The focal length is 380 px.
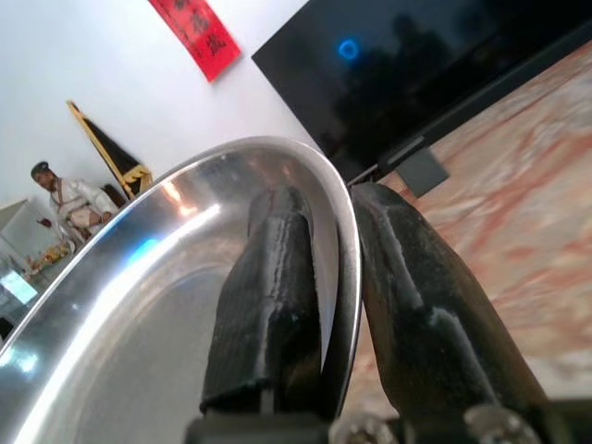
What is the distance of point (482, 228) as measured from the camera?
0.445 m

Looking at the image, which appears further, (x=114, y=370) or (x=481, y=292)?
(x=114, y=370)

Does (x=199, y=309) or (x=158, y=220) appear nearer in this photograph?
(x=199, y=309)

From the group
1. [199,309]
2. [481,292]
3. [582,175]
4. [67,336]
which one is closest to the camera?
[481,292]

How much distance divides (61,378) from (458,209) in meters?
0.501

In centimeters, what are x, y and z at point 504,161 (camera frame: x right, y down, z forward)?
(31.5, -8.6, 56.3)

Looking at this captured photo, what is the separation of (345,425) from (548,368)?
0.805ft

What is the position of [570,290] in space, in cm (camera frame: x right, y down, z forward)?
(20.4, 5.4, 27.8)

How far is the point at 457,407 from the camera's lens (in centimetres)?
6.6

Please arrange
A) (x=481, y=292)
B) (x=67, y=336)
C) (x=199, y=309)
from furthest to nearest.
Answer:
(x=67, y=336), (x=199, y=309), (x=481, y=292)

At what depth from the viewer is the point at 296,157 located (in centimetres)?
13.3

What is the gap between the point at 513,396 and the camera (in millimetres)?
62

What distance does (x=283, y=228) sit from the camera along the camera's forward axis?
0.073 metres

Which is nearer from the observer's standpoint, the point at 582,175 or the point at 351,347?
the point at 351,347

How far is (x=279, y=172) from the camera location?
0.151 m

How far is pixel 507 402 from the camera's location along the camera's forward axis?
2.42 inches

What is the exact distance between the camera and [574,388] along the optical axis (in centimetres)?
21.8

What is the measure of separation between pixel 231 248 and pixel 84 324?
0.107 metres

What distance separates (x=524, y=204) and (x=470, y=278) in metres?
0.424

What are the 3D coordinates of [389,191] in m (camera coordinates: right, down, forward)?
(0.022, -0.006, 0.089)

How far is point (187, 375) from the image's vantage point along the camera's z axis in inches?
5.74

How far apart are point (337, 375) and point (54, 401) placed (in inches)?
7.54

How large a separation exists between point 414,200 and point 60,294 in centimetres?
57.4
